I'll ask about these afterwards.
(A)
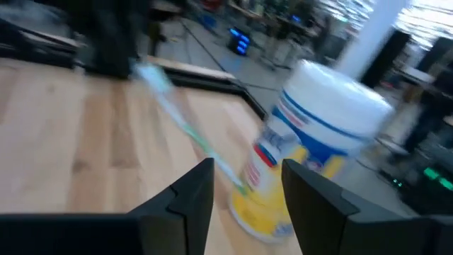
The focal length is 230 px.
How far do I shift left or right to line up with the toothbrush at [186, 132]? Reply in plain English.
It comes to 8.8 centimetres left.
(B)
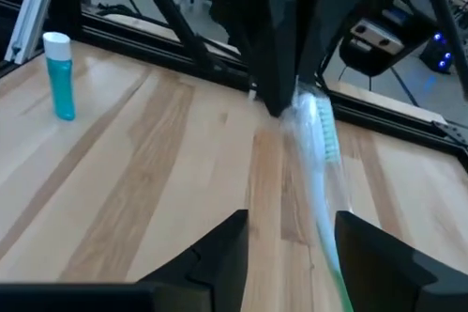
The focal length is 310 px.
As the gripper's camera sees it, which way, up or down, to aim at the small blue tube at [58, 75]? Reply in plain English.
Shift up.
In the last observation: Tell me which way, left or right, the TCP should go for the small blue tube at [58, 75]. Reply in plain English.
Confirmed: left.
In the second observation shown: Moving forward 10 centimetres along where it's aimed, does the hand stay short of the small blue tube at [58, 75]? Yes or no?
yes
